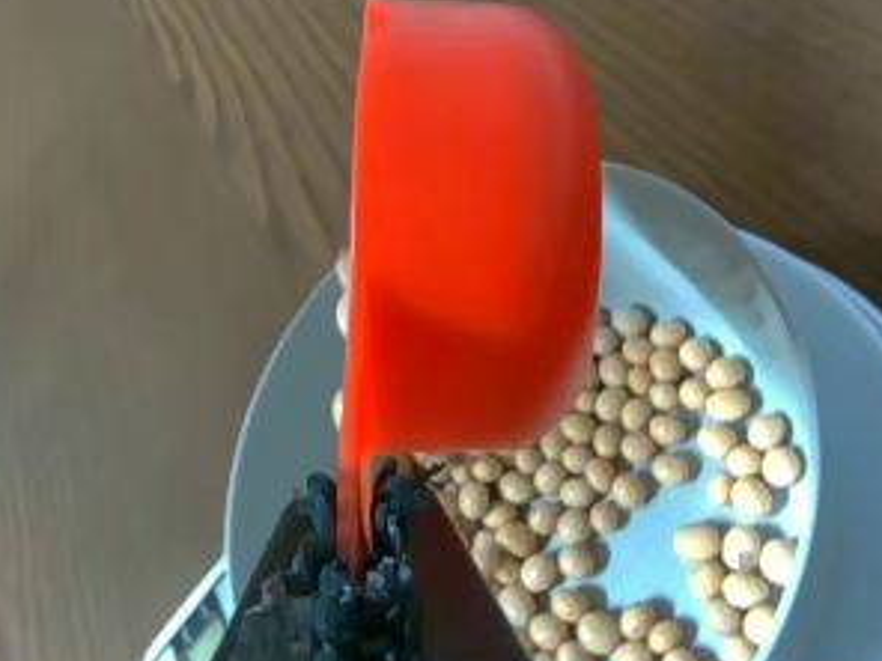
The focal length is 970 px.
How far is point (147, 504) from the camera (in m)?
0.357
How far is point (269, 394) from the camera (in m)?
0.216
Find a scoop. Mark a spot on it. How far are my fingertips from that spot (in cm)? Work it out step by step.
Where the fingertips would meet: at (331, 579), depth ≈ 9.5 cm
Scoop: at (478, 141), depth ≈ 9.9 cm
Forward = object depth − fingertip depth = 9.9 − 9.5 = 0.4 cm
Right of the fingertips ≈ 1.5 cm
Down from the fingertips ≈ -4.3 cm
Straight-line distance = √(forward² + right² + down²) = √(0.4² + 1.5² + (-4.3)²) = 4.6 cm
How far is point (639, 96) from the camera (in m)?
0.295
